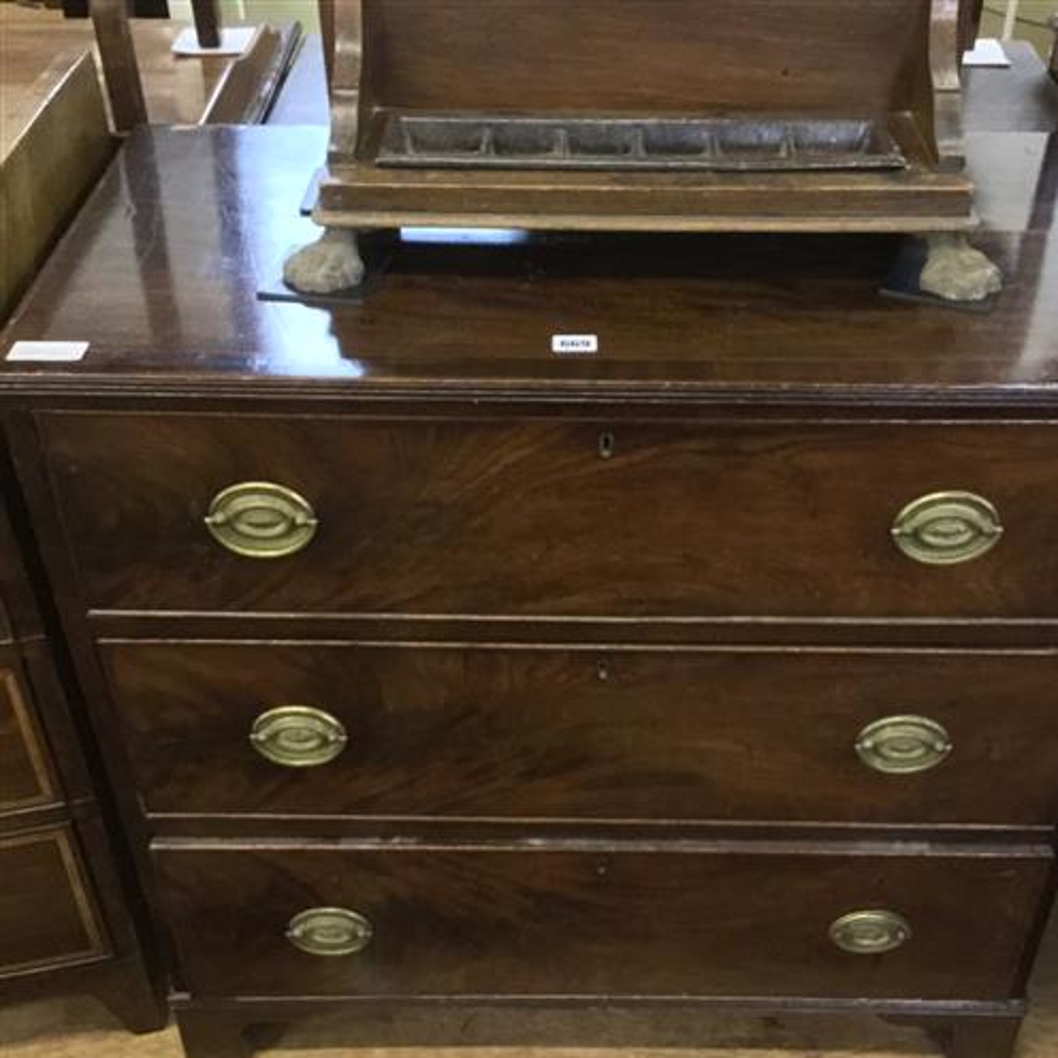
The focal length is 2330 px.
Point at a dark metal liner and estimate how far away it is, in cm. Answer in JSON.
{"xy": [640, 141], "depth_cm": 186.7}
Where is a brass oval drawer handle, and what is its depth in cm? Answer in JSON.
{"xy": [261, 519], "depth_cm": 184.7}
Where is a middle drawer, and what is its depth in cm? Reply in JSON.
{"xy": [606, 736], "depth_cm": 199.7}
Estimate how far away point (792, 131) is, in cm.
187.2
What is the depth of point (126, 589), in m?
1.894
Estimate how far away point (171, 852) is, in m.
2.078
